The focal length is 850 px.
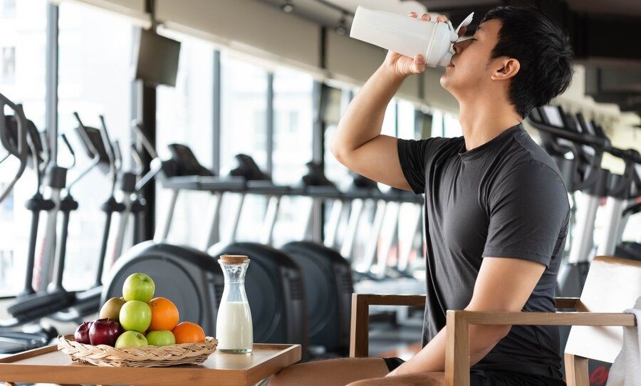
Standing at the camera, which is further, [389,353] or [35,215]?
[389,353]

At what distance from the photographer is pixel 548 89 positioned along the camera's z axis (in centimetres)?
170

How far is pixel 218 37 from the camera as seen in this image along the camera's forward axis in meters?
6.04

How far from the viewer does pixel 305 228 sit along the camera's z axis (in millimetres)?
6727

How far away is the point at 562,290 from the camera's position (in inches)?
169

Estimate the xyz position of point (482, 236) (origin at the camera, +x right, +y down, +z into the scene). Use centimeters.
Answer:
(30, 8, 157)

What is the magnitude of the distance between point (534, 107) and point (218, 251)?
225 centimetres

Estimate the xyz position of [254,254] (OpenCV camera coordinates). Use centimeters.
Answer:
(-28, 27, 366)

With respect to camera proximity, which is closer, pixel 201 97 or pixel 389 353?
pixel 389 353

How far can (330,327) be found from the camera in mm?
4352

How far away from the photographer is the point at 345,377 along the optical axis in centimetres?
165

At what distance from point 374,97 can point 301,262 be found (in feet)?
8.93

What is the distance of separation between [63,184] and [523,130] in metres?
2.91

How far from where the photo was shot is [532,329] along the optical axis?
5.25ft

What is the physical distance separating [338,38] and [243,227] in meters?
2.09

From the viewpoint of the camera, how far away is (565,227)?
5.28 ft

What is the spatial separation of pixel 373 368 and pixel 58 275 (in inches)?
112

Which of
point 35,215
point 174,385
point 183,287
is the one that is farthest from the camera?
point 35,215

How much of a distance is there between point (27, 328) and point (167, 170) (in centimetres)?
132

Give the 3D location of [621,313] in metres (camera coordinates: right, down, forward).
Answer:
(0.57, 0.23, 1.62)

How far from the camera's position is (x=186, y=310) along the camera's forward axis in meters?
3.08

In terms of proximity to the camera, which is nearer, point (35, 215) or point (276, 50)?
point (35, 215)

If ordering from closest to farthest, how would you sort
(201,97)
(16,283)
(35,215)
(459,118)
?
(459,118), (35,215), (16,283), (201,97)
